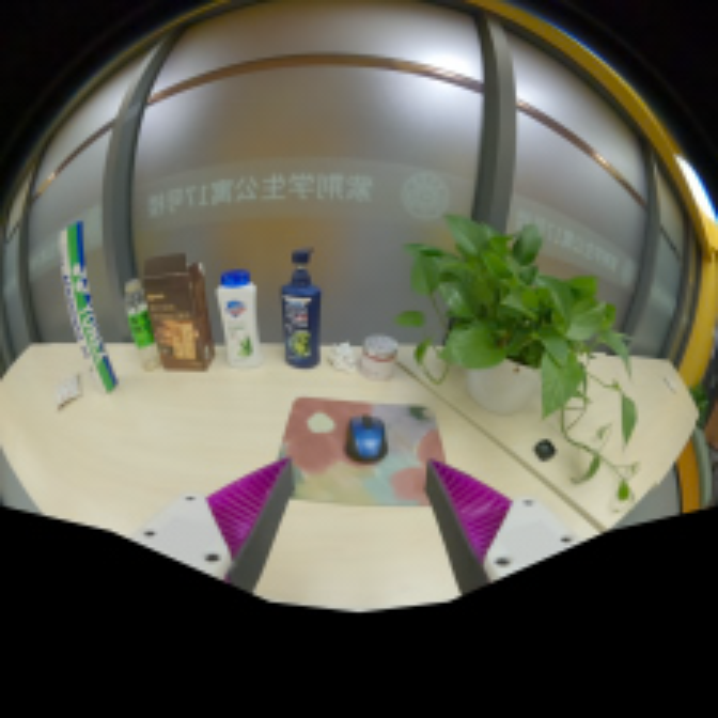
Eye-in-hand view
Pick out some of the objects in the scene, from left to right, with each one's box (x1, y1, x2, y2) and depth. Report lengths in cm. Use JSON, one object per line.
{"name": "green bottle", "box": [125, 279, 160, 372], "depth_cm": 45.6}
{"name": "brown box", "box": [144, 253, 215, 372], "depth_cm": 43.5}
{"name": "white bottle with blue cap", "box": [218, 269, 263, 369], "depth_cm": 47.4}
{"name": "floral mouse pad", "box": [279, 397, 446, 506], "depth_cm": 44.6}
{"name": "dark blue pump bottle", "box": [282, 247, 321, 369], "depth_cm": 49.7}
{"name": "crumpled white tissue", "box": [327, 343, 356, 372], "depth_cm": 58.8}
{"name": "blue computer mouse", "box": [346, 417, 388, 462], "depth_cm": 39.3}
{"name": "small round jar", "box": [359, 333, 397, 381], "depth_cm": 54.3}
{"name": "potted green plant", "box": [407, 215, 638, 500], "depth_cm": 44.1}
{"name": "small black cube", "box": [535, 439, 558, 462], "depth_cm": 40.6}

